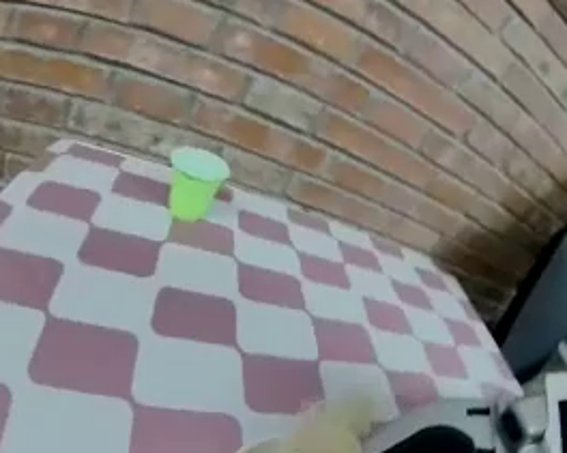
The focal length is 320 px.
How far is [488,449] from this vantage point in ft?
0.46

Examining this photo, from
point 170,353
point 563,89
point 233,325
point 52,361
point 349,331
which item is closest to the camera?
point 52,361

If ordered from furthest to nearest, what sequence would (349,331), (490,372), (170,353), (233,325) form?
1. (490,372)
2. (349,331)
3. (233,325)
4. (170,353)

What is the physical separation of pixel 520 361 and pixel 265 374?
742 mm

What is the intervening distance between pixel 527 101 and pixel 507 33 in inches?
5.36

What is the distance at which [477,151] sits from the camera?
0.56 meters

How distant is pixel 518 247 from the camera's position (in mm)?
705

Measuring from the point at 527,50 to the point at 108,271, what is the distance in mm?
696

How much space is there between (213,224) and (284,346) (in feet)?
0.68

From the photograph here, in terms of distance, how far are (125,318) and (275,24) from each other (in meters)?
0.42

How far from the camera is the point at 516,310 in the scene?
1.804 feet

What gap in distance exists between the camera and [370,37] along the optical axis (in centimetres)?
46.0

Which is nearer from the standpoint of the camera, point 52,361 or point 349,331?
point 52,361

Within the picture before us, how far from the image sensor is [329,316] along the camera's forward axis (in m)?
0.40

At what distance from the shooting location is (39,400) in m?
0.20

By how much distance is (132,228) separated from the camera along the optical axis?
0.39 m

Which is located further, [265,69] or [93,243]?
[265,69]

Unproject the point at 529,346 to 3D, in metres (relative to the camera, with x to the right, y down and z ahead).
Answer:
(0.606, 0.273, 0.627)

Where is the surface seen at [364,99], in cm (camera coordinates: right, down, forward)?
(12.2, -20.5, 51.0)

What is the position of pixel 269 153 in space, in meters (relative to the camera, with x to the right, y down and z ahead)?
(-0.024, -0.120, 0.550)

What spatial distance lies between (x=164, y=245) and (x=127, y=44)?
30.0 cm

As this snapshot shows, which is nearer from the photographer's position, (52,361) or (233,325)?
(52,361)

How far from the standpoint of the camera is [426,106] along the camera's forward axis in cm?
51.7
